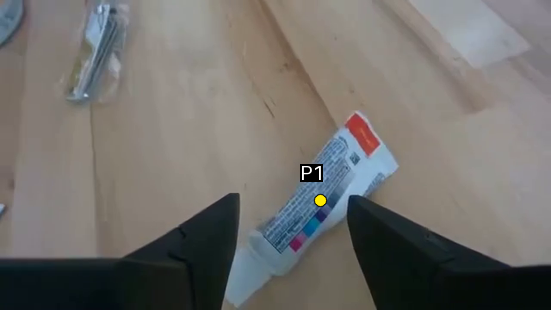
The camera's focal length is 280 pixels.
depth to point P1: 119 mm
